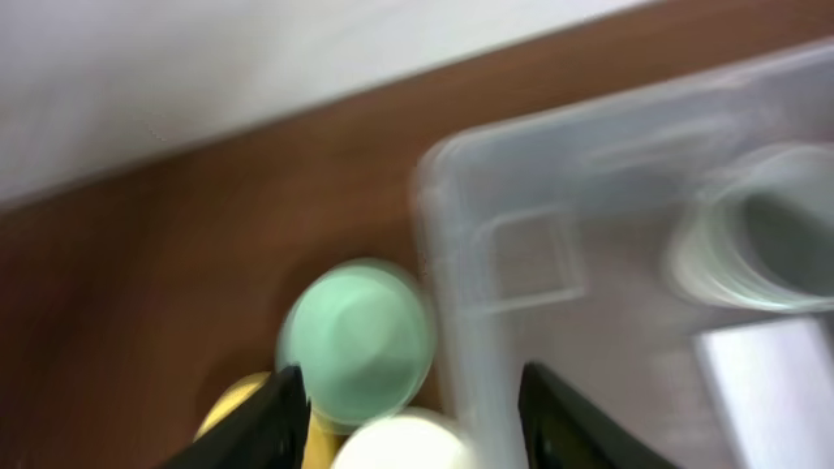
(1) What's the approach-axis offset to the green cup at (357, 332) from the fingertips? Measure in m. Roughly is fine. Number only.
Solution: 0.23
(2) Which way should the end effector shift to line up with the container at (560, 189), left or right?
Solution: right
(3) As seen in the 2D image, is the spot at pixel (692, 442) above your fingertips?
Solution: no
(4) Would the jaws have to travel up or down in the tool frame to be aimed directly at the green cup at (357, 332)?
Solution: down
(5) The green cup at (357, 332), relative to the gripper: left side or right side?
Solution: left
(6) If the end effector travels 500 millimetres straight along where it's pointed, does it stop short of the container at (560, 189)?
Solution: no
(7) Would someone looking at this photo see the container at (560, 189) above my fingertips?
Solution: yes
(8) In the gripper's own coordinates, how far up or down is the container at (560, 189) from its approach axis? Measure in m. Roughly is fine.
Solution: 0.04 down
